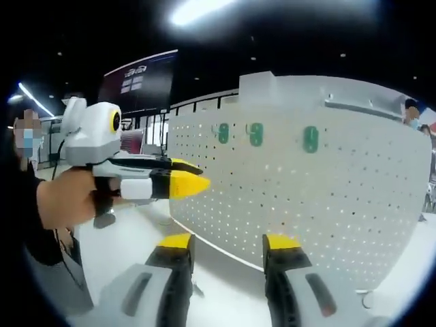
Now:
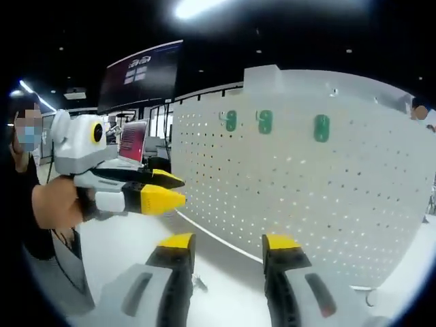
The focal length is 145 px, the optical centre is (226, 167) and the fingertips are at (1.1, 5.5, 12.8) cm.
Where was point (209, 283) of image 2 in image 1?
[205, 289]
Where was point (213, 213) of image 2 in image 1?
[209, 222]
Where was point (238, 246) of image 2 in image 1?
[233, 254]
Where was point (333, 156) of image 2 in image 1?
[323, 166]
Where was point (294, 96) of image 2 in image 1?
[284, 108]
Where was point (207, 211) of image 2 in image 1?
[203, 220]
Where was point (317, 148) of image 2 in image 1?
[307, 159]
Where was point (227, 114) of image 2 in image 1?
[220, 126]
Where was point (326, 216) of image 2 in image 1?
[318, 223]
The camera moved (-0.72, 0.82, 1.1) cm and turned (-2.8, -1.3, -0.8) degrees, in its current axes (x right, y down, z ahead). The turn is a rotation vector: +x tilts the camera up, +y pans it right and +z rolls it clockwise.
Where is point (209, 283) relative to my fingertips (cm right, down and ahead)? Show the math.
Match in image 1: (205, 289)
Lens distortion: too large to triangulate
Depth ~ 22.4 cm
Right of the camera ~ -3.6 cm
Down from the camera ~ 23.9 cm
Offset = (right, down, depth) - fingertips = (-3.6, 23.9, 22.4) - (1.1, 5.5, 12.8) = (-4.7, 18.4, 9.6) cm
Between the fingers? no
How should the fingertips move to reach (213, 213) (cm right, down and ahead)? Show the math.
Match in image 1: (209, 222)
Lens distortion: small
With the camera's turn undone = (209, 222) rotated by (2.8, 1.3, 0.8) degrees = (212, 214)
Parallax in x = 212 - 213 = -1 px, too small to triangulate
Depth ~ 36.7 cm
Right of the camera ~ -3.5 cm
Down from the camera ~ 12.2 cm
Offset = (right, down, depth) - fingertips = (-3.5, 12.2, 36.7) - (1.1, 5.5, 12.8) = (-4.6, 6.7, 23.9) cm
Between the fingers? no
